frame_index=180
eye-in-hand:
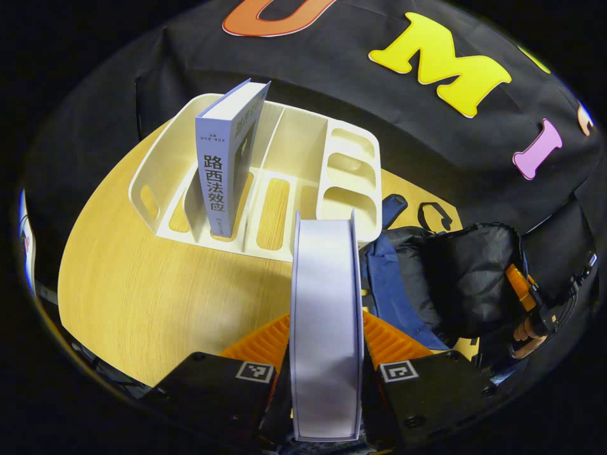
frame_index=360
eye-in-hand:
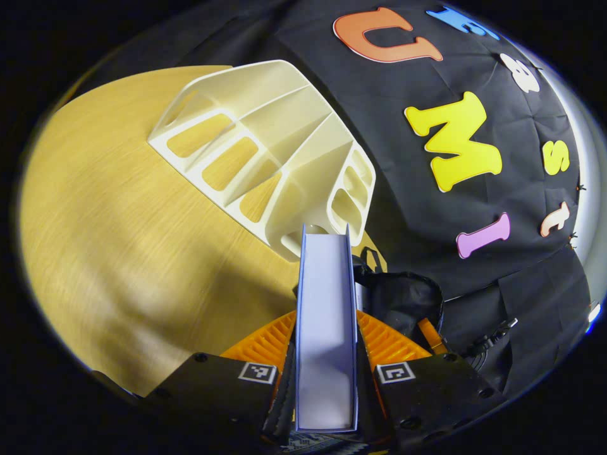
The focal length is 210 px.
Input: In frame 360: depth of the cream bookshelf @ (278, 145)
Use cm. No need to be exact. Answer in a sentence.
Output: The cream bookshelf @ (278, 145) sits 39 centimetres from the camera.
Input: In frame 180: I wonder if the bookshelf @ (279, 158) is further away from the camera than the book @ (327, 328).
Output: Yes
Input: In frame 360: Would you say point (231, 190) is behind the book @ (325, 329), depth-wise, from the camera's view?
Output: Yes
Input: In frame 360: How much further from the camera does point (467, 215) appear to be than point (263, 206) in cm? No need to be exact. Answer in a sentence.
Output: Depth-wise, point (467, 215) exceeds point (263, 206) by 18 centimetres.
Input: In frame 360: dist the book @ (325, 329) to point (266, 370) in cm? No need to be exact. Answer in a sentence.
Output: Taking depth into account, the book @ (325, 329) and point (266, 370) are 5 centimetres apart.
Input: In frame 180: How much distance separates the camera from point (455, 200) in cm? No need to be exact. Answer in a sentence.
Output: Along the camera's viewing axis, point (455, 200) is 60 centimetres out.
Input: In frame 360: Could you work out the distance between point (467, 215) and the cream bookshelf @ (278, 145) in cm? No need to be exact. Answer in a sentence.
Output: Point (467, 215) and the cream bookshelf @ (278, 145) sit about 67 centimetres from each other.
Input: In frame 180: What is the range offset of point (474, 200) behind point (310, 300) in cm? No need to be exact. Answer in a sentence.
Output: Along the optical axis, point (474, 200) lies beyond point (310, 300) by 44 centimetres.
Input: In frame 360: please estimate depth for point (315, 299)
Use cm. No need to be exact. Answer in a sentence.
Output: From where the picture was taken, point (315, 299) is about 12 centimetres away.
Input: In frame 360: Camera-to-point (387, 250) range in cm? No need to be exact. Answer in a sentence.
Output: Point (387, 250) appears at a camera distance of 82 centimetres.
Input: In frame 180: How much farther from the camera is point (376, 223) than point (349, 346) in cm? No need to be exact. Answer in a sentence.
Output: Subtracting the depth of point (349, 346) from that of point (376, 223) gives 17 centimetres.
